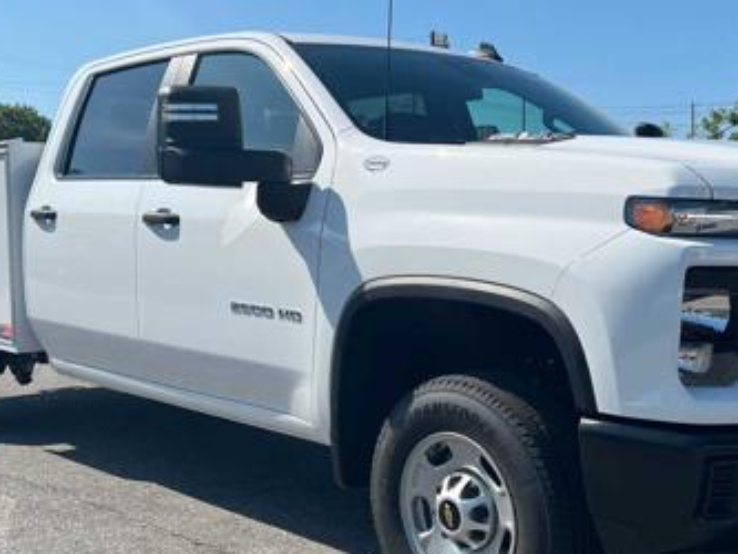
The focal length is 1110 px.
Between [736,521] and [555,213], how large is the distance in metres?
0.98

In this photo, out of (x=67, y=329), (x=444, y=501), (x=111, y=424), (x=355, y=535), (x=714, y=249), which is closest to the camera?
(x=714, y=249)

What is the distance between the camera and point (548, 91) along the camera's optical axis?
4991 millimetres

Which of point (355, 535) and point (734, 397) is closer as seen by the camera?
point (734, 397)

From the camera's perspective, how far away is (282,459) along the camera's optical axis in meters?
6.02

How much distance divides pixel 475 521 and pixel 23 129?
72336 millimetres

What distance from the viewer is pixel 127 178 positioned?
16.7ft

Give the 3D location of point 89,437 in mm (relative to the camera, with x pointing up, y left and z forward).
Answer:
(-962, 1658, 6736)

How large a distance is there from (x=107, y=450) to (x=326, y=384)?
9.53ft

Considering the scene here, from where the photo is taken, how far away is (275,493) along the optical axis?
5344 millimetres

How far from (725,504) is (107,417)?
17.3 feet

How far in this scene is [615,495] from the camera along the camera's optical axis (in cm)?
291

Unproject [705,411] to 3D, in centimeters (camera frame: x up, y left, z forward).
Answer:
(-35, -87, 280)

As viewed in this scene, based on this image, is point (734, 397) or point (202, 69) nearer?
point (734, 397)

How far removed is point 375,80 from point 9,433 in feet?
12.4

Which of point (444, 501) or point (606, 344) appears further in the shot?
point (444, 501)

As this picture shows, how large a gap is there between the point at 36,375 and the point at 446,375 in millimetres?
6444

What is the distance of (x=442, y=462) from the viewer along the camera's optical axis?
354cm

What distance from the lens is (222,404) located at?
176 inches

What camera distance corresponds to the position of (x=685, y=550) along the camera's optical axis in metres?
2.89

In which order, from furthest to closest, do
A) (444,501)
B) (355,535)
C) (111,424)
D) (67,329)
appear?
(111,424) > (67,329) > (355,535) > (444,501)

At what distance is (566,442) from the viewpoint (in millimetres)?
3192

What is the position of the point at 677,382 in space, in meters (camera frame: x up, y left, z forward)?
(-0.28, -0.81, 2.83)
